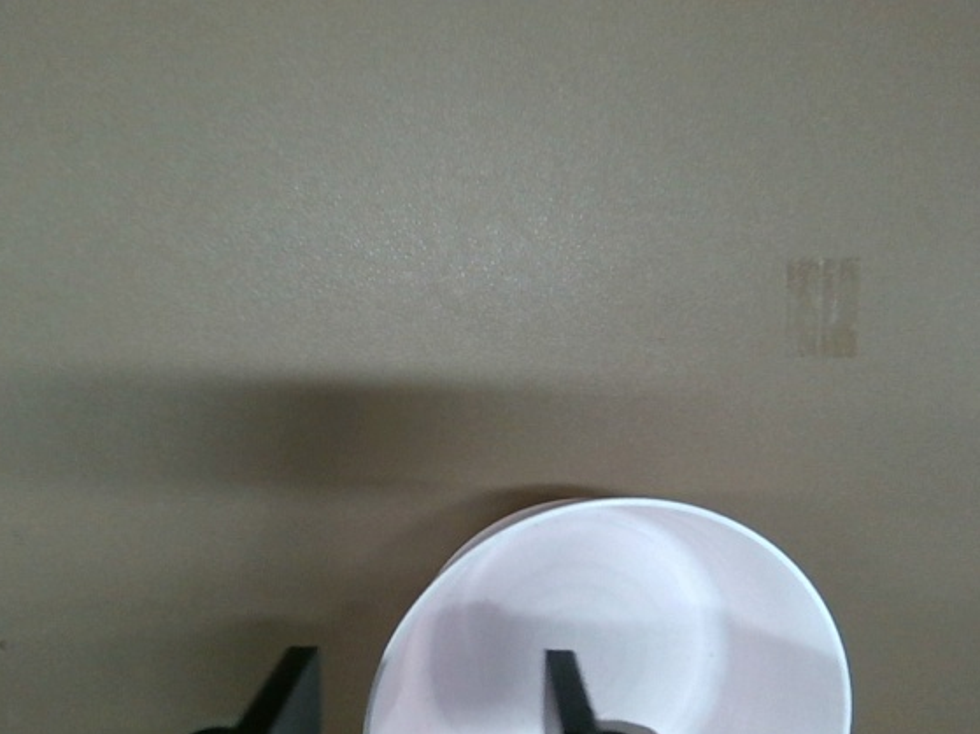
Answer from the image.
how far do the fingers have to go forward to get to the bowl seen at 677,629 4 centimeters
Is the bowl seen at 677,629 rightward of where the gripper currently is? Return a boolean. true
